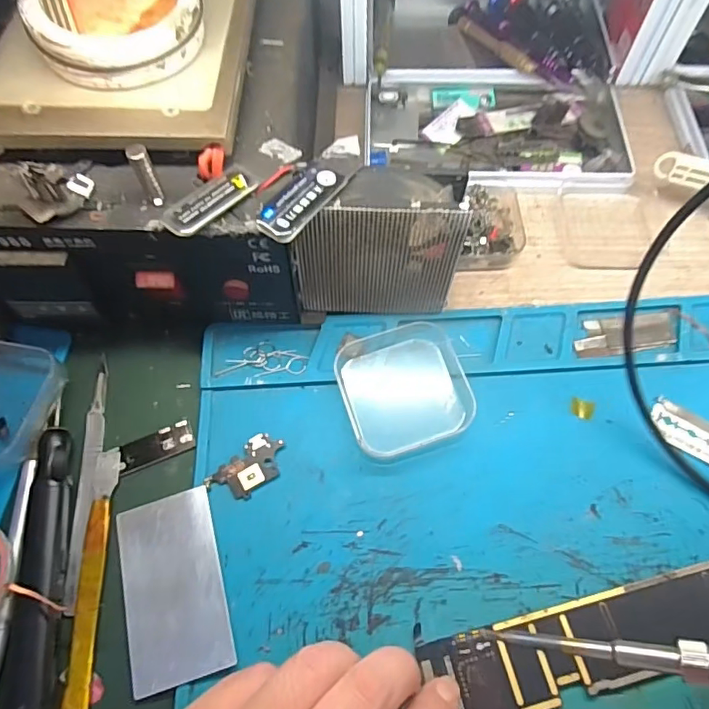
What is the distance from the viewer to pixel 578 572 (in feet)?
0.78

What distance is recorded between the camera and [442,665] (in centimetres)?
21.9

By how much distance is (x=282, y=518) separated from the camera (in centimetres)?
25.2

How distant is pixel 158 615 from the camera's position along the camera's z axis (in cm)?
23.2

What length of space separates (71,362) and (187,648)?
0.523 feet

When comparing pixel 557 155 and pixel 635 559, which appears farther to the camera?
pixel 557 155

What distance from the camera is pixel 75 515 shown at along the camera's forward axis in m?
0.25

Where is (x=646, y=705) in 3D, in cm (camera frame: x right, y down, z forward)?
(12.2, 14.7, 21.2)

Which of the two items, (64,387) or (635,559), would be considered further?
(64,387)

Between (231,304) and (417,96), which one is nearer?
(231,304)

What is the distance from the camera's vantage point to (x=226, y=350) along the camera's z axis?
28.9 cm

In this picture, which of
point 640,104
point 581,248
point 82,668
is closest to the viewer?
point 82,668

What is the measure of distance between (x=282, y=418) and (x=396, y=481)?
2.67 inches

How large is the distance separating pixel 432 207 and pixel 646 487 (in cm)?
17.3

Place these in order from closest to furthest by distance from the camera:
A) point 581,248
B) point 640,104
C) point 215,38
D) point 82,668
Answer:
point 82,668, point 215,38, point 581,248, point 640,104

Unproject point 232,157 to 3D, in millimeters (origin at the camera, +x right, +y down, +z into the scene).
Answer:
(-56, -90, 238)

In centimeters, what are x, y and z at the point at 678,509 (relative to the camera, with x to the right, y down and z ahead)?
(15.8, 7.6, 24.9)

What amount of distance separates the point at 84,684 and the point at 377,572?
134 mm

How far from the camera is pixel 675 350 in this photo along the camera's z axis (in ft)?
0.93

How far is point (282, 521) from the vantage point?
0.25m

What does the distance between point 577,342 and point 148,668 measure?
0.876ft

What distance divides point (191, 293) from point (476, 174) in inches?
7.93

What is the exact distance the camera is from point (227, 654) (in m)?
0.22
